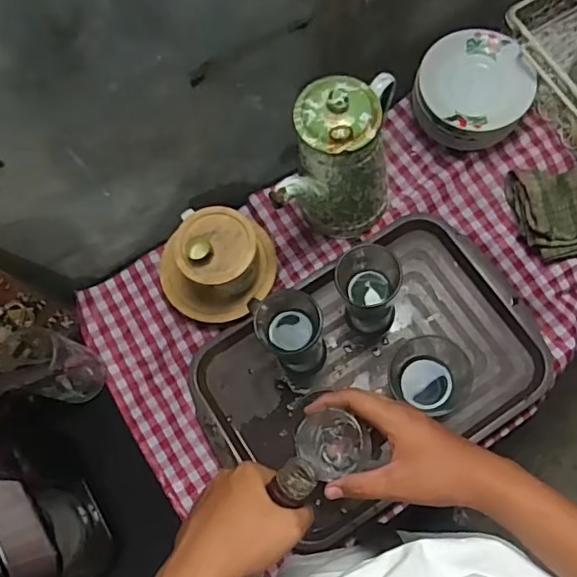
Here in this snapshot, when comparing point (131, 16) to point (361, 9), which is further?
point (361, 9)

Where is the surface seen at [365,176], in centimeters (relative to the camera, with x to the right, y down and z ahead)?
(9.5, -13.4, 67.2)

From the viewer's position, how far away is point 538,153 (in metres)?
0.748

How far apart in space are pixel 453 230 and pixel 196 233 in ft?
1.133

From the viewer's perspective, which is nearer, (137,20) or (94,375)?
(137,20)

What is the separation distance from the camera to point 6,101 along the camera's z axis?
1.759 feet

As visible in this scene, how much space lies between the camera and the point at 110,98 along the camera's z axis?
0.586 m

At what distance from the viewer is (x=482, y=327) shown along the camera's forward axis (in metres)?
0.713

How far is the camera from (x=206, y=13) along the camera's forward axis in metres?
0.562

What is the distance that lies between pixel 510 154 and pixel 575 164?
89 mm

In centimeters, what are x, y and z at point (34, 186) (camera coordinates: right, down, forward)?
(-27.3, -10.8, 63.3)

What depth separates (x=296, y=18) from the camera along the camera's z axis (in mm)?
617

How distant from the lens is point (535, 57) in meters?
0.717

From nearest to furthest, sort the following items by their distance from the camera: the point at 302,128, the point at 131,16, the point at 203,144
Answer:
the point at 131,16
the point at 302,128
the point at 203,144

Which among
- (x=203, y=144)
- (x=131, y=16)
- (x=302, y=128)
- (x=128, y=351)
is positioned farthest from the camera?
(x=128, y=351)

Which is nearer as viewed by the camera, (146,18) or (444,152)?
(146,18)

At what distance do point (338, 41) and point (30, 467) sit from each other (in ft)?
2.139

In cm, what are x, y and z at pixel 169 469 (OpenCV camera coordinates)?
(-15.4, 23.8, 70.7)

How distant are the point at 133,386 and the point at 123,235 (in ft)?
0.682

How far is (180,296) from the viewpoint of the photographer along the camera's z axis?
2.470ft

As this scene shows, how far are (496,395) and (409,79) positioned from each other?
1.454ft

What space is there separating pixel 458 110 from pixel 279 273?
319 millimetres

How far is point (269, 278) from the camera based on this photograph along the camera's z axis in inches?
29.58
